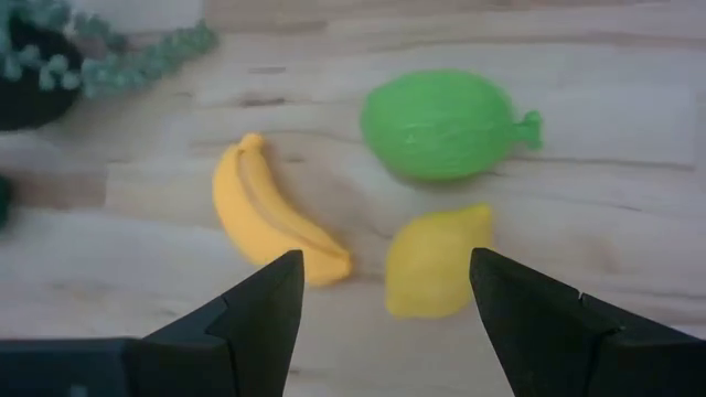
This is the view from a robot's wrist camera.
How far must you still advance to be level with the yellow lemon in millimeters? Spell it out.
thirty-three millimetres
If I wanted my jaws lined up with the lime-green fruit, how far would I slide sideways in millimeters? Spell it out.
right twenty-eight millimetres
How far ahead of the fingertips, along the approach axis, is the banana in millimeters? Spell it out.
sixty-eight millimetres
